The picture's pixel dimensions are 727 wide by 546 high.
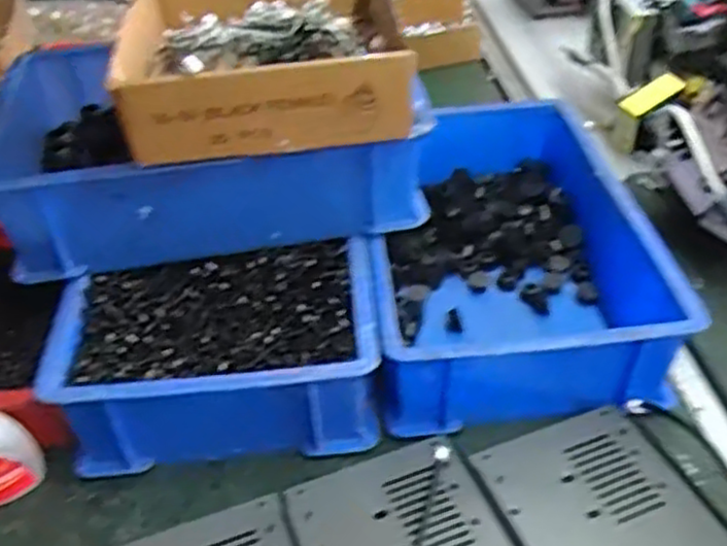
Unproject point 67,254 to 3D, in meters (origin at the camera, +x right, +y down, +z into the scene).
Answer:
(-0.196, -0.012, 0.493)

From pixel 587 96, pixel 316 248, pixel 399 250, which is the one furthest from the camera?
pixel 587 96

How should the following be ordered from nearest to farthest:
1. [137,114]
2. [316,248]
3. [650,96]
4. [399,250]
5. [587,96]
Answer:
[137,114] → [316,248] → [399,250] → [650,96] → [587,96]

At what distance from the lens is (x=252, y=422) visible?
1.524 ft

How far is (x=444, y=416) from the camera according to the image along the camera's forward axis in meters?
0.487

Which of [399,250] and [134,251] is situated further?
[399,250]

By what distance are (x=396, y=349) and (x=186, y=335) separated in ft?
0.485

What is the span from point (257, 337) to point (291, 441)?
71mm

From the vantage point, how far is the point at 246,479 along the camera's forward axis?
18.82 inches

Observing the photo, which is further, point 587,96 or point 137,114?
point 587,96

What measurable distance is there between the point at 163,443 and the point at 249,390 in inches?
3.18

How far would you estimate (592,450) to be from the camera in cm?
47.2

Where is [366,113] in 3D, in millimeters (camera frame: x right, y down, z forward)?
(2, -95, 446)

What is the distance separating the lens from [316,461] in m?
0.487

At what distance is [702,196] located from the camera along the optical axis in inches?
23.69

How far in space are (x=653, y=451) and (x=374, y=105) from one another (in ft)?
0.913

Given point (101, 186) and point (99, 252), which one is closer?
point (101, 186)

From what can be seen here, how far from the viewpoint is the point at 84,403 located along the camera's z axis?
42.6 centimetres

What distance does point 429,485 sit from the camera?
453 millimetres

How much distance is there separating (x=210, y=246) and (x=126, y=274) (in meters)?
0.062

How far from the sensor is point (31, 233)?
473 mm

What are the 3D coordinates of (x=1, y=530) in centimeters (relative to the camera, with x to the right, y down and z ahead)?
(-22.3, 15.8, 45.7)

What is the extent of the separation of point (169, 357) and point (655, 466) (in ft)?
1.032
